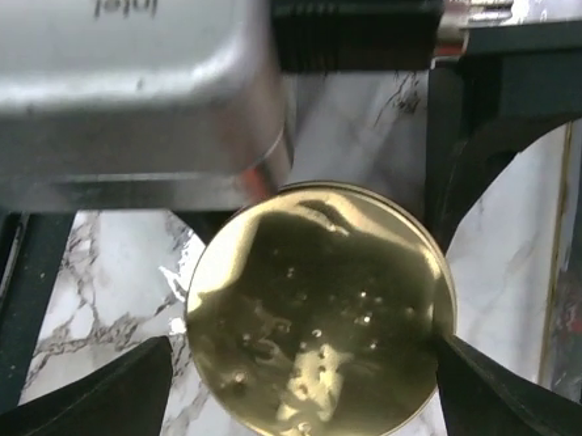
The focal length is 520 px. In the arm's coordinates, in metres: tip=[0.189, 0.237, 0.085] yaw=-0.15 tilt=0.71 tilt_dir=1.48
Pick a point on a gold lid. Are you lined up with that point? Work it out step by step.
Gold lid: pixel (321, 292)
Where the gripper would land if lowered vertically: (303, 344)
Gap right in the picture ~ 0.006 m
Gap up in the picture ~ 0.016 m
Picture right, in the arm's axes = (cos(yaw), sin(yaw)) = (cos(-0.15), sin(-0.15)) = (0.989, -0.149)
Picture up, in the arm's axes = (-sin(yaw), cos(yaw)) = (0.149, 0.989)
Move = gap right * picture right + gap up * picture up = 0.006 * (0.989, -0.149) + 0.016 * (0.149, 0.989) = (0.008, 0.015) m
New position = tip + move = (0.189, 0.237) + (0.008, 0.015) = (0.197, 0.252) m
Distance to move = sqrt(0.008**2 + 0.015**2) = 0.017 m
Lined up (within 0.02 m)? 0.017 < 0.02, so yes
